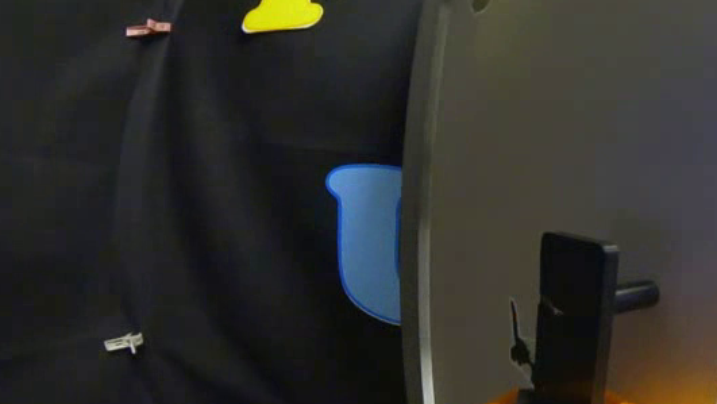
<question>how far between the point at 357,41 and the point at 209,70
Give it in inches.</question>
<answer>11.5 in</answer>
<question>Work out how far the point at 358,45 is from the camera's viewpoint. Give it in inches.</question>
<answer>25.0 in</answer>
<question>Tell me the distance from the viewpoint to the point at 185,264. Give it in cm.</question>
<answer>77.5 cm</answer>
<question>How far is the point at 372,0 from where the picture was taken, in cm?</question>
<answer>62.7 cm</answer>
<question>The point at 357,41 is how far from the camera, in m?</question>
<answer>0.636 m</answer>
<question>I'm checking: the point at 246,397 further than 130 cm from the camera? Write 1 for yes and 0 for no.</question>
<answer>0</answer>
